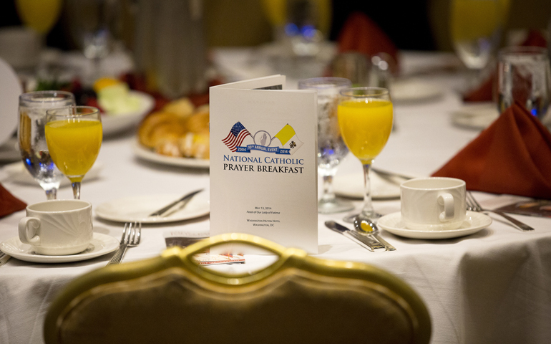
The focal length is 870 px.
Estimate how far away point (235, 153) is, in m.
1.11
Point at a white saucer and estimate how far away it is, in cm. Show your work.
Position in the image: (464, 228)
Edge pixels: (380, 227), (490, 223)
Size in the image = √((490 − 380)² + (227 − 223)²) = 110 px
True size ≈ 14.5 cm
Distance = focal length × true size / size in the image = 870 × 14.5 / 110 = 114.7 cm
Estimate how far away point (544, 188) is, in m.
1.26
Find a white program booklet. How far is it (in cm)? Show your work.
Position in the image: (264, 163)
Edge pixels: (255, 79), (274, 241)
Size in the image = √((274 − 255)² + (241 − 79)²) = 163 px
True size ≈ 20.6 cm
Distance = focal length × true size / size in the image = 870 × 20.6 / 163 = 110.0 cm
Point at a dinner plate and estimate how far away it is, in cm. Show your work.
Position in the image: (152, 205)
Edge pixels: (95, 211), (210, 206)
Size in the image = √((210 − 95)² + (211 − 206)²) = 115 px
True size ≈ 16.9 cm
Distance = focal length × true size / size in the image = 870 × 16.9 / 115 = 127.9 cm
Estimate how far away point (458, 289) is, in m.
1.08
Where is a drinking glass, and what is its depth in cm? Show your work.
Position in the image: (328, 137)
Edge pixels: (325, 77), (333, 212)
Size in the image = √((333 − 325)² + (212 − 77)²) = 135 px
True size ≈ 19.8 cm
Distance = focal length × true size / size in the image = 870 × 19.8 / 135 = 127.6 cm
